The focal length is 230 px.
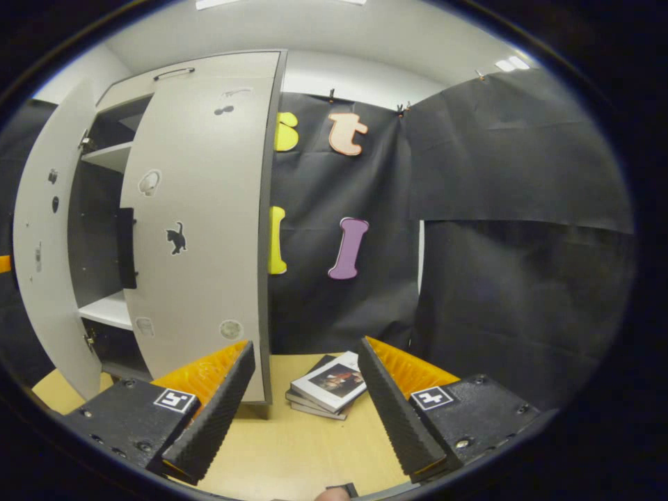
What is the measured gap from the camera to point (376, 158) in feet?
3.142

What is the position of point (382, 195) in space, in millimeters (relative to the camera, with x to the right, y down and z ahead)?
(230, -289, 989)

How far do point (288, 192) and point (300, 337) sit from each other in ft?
2.402

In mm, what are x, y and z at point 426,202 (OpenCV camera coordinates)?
(401, -232, 877)

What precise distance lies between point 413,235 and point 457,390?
39.45 inches

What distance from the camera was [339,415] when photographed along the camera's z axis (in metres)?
0.465

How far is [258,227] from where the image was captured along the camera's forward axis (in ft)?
1.136

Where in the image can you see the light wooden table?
(273,445)

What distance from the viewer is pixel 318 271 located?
92.9 centimetres

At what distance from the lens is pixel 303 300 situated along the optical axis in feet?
3.036

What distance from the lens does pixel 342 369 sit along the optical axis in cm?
59.5

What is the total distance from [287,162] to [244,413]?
3.494ft

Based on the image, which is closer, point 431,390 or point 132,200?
point 431,390

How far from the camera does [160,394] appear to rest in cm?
5.1

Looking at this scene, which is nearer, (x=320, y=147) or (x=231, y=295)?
(x=231, y=295)

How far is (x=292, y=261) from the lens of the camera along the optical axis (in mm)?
894

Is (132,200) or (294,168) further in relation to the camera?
(294,168)

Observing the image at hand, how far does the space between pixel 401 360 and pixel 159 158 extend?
47.3cm
